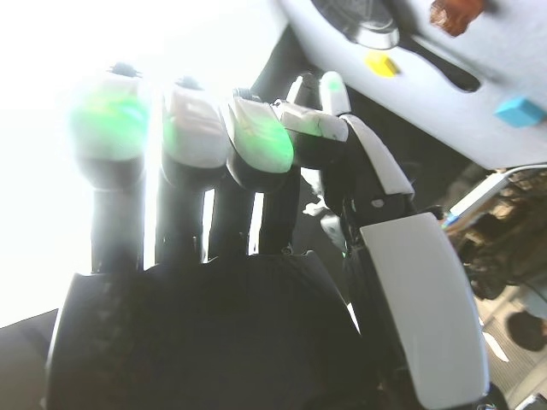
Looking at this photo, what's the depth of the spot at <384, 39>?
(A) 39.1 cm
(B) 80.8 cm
A
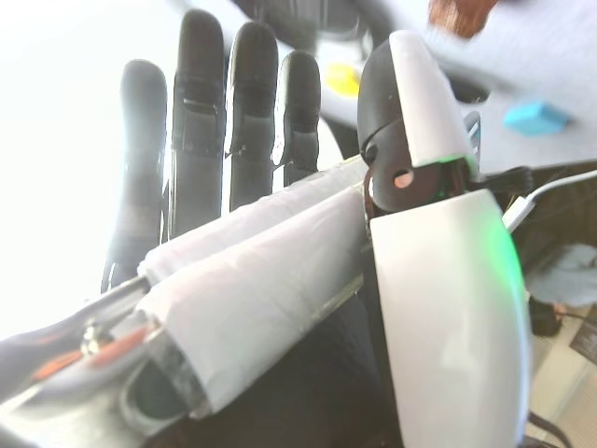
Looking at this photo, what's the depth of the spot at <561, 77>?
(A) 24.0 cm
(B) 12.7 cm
A
